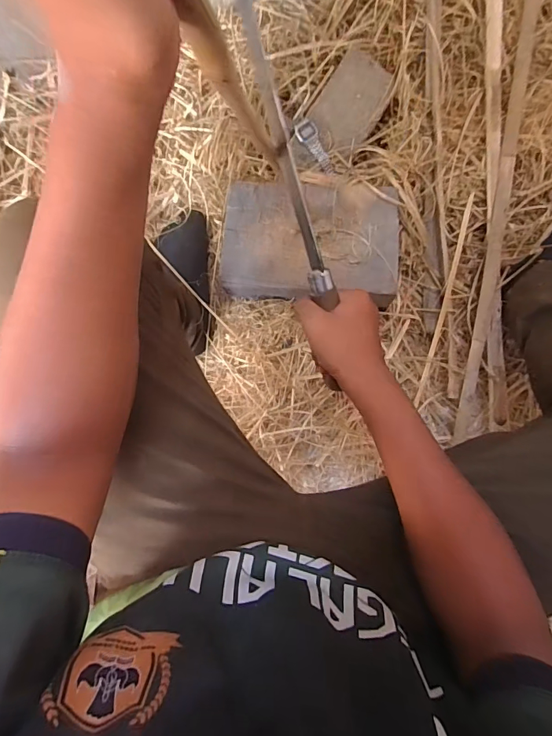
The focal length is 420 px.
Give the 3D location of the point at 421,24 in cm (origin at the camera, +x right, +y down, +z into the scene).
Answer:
(23.9, -56.6, 68.8)

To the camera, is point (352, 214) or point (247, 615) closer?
point (247, 615)

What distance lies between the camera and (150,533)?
361mm

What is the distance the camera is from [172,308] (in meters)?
0.367

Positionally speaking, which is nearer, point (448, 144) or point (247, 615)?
point (247, 615)

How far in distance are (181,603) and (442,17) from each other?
898 mm

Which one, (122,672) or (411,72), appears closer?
(122,672)

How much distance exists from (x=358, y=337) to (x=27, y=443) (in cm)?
27.0

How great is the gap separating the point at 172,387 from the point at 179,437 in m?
0.044

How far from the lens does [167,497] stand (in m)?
0.354

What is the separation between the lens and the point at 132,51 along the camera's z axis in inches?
6.51

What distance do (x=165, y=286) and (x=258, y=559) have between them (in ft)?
0.791

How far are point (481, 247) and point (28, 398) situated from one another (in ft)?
2.337

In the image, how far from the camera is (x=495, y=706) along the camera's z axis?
26.0 cm

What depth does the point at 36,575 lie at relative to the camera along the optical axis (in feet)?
0.714

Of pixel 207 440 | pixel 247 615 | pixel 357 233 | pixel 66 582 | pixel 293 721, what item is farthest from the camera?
pixel 357 233

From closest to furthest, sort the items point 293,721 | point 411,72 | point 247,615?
point 293,721, point 247,615, point 411,72

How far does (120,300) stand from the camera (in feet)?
0.808

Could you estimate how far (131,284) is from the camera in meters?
0.253

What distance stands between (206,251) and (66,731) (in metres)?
0.667

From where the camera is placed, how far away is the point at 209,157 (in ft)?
2.295

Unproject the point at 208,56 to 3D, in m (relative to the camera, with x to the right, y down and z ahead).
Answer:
(-0.039, -0.182, 0.244)

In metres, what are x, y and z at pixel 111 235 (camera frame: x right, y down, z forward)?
(-0.088, -0.071, 0.223)
